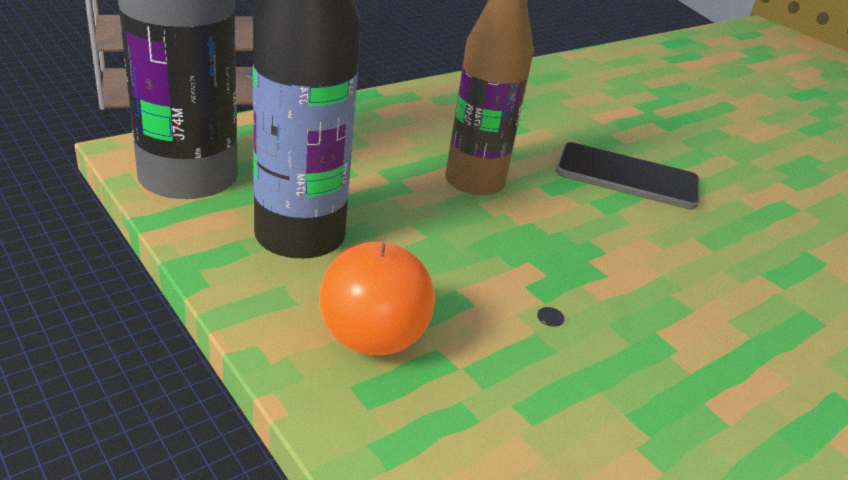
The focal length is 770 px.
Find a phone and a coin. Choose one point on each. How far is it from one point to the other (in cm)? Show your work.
Phone: at (629, 175), depth ≈ 78.3 cm
Coin: at (550, 316), depth ≈ 59.3 cm
Gap across the image ≈ 16.8 cm
Depth gap = 78.3 − 59.3 = 19.0 cm
Distance = √(gap across the image² + depth gap²) = √(16.8² + 19.0²) = 25.4 cm
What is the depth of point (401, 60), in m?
2.85
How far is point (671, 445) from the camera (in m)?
0.50
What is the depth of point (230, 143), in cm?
66.8
